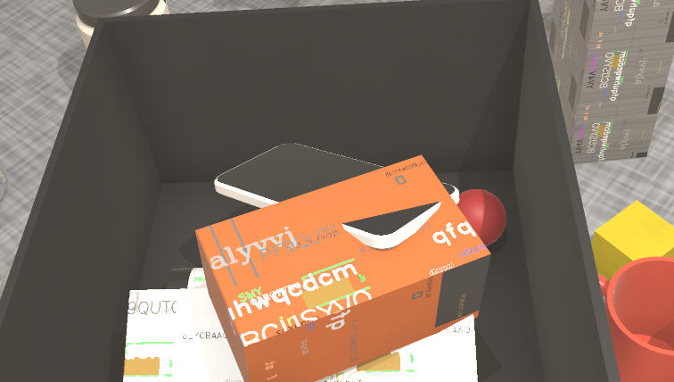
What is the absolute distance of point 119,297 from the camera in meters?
0.595

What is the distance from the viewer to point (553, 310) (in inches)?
20.27

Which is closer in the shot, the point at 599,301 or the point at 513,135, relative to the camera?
the point at 599,301

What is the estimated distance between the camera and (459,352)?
0.471 meters

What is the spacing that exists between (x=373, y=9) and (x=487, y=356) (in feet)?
0.809

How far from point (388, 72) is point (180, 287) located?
0.692 ft

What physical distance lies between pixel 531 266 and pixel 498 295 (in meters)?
0.032

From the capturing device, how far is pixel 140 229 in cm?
64.7

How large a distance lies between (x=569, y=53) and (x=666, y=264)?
0.203m

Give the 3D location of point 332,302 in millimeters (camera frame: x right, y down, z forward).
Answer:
(-2, 55, 418)

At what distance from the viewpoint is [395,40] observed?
0.589m

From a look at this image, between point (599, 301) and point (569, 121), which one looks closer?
point (599, 301)

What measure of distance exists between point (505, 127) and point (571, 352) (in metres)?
0.233

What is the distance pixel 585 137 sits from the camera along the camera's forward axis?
664 millimetres

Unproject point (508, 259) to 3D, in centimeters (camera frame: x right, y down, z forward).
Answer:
(12.7, 5.0, 62.7)

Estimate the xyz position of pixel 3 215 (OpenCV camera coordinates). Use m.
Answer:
(-0.277, 0.020, 0.704)

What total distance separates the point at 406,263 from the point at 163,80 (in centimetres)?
27.6

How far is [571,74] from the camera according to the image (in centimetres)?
65.1

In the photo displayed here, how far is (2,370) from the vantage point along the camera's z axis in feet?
1.386

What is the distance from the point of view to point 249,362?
1.361 ft
